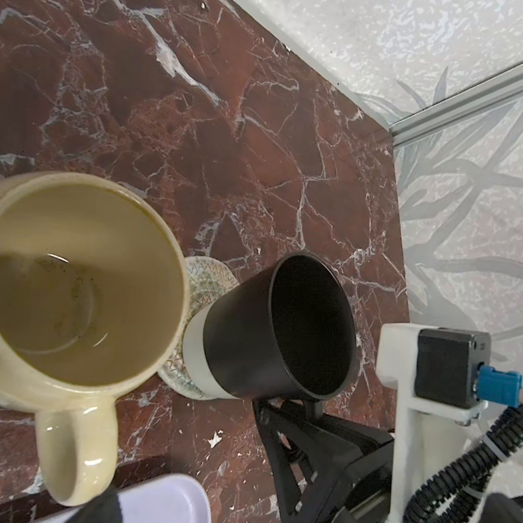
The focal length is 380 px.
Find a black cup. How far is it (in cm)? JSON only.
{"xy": [284, 365], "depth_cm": 21.2}
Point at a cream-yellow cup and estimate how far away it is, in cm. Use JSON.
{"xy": [51, 285], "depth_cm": 21.9}
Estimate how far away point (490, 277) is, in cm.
62.3
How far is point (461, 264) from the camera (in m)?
0.652
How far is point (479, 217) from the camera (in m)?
0.637
